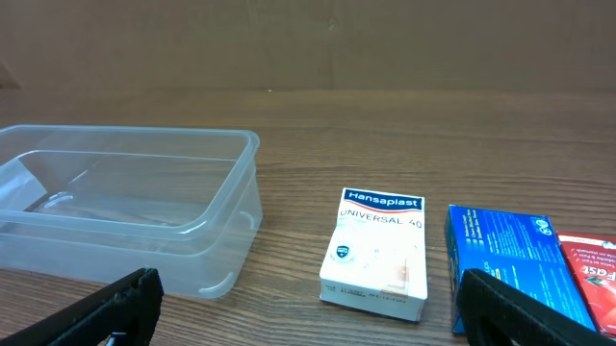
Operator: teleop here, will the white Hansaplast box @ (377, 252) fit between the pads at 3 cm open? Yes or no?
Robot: No
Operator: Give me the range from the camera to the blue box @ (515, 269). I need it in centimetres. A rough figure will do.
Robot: About 23 cm
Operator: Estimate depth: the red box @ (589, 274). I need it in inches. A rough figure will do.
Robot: About 9 in
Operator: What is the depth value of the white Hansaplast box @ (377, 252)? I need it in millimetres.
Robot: About 250 mm
